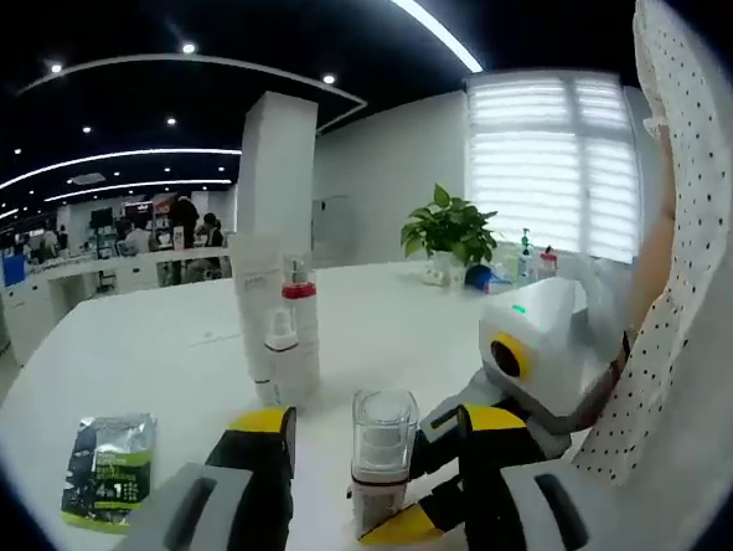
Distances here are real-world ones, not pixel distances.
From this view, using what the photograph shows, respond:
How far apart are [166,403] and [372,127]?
336.1cm

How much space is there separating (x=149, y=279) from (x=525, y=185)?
327.6cm

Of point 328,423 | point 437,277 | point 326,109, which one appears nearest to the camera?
point 328,423

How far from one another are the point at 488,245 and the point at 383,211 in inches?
81.64

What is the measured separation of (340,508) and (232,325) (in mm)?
436

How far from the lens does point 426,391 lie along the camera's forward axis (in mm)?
305

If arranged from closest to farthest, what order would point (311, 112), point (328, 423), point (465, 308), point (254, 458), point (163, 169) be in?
point (254, 458) → point (328, 423) → point (465, 308) → point (311, 112) → point (163, 169)

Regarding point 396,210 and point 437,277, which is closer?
point 437,277

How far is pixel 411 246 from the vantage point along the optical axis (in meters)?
1.12

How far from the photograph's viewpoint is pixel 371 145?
294.4 centimetres

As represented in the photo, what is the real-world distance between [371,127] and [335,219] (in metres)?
1.31

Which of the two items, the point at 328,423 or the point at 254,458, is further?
the point at 328,423

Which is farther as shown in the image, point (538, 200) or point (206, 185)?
point (206, 185)

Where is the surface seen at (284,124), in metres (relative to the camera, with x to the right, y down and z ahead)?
(-0.907, -1.670, 2.457)

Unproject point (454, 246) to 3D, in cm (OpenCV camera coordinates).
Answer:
(31.0, -10.5, 88.8)

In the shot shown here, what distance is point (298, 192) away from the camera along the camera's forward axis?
9.069 feet

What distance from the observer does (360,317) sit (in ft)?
1.92

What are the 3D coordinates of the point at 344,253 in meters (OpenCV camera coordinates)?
(-0.290, -0.282, 3.399)

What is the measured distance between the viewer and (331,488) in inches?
6.22

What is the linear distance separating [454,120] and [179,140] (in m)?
4.13

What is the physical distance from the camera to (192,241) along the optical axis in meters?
2.75

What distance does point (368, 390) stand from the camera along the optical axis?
308 mm

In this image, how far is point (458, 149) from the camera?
220.8cm
